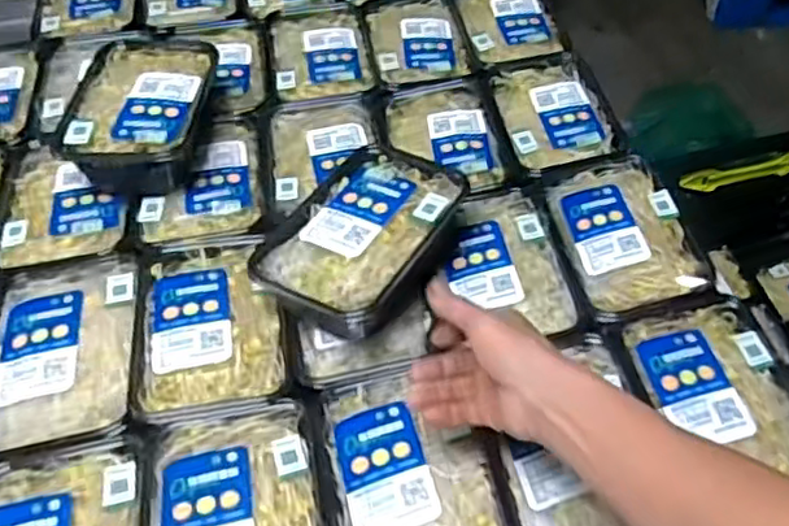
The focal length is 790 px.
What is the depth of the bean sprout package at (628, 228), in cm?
74.6
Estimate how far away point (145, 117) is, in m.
0.770
